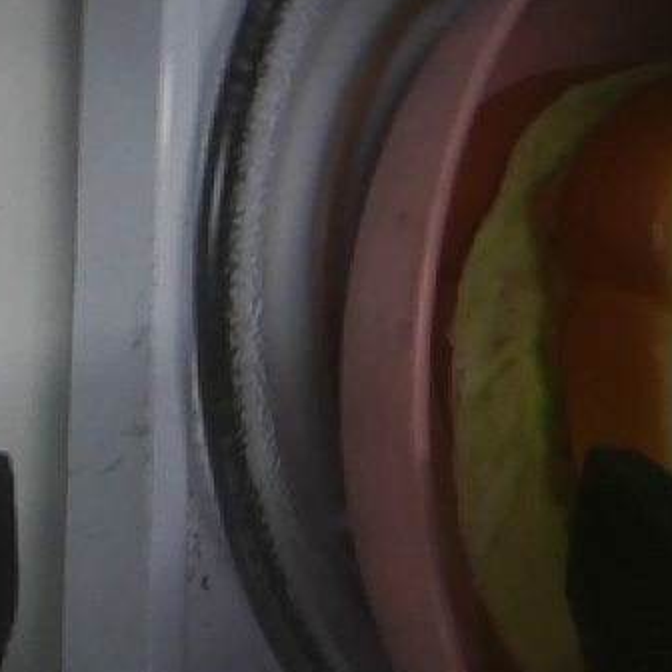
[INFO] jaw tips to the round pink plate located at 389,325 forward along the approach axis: 0.044m
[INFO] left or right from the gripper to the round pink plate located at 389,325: right
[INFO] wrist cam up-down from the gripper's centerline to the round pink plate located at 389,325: up 0.007m
